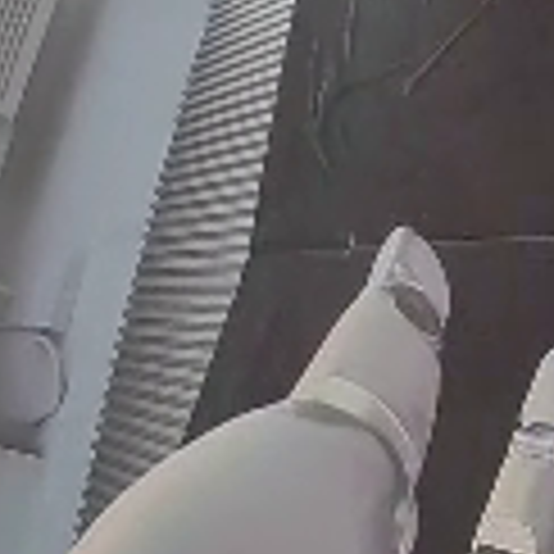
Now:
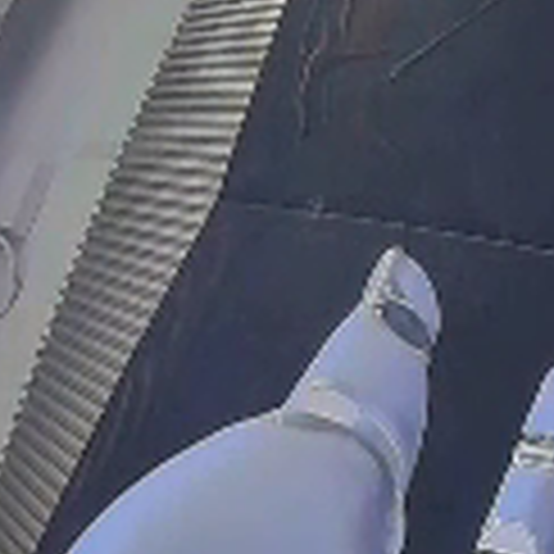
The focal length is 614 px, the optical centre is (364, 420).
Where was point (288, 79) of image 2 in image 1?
[301, 120]
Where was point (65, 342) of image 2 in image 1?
[119, 428]
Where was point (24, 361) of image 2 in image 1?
[81, 454]
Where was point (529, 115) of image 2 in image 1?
[551, 101]
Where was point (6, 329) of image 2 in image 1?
[59, 426]
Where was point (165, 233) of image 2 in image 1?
[203, 300]
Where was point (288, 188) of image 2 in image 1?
[318, 230]
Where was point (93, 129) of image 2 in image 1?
[116, 212]
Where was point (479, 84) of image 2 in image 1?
[495, 80]
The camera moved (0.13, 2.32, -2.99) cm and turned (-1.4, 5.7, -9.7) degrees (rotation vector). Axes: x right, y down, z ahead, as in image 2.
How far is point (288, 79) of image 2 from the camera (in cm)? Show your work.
Match in image 1: (301, 120)
Lens distortion: too large to triangulate
Estimated depth ~ 121.6 cm
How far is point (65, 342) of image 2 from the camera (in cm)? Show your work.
Match in image 1: (119, 428)
Lens distortion: too large to triangulate
Estimated depth ~ 139.7 cm
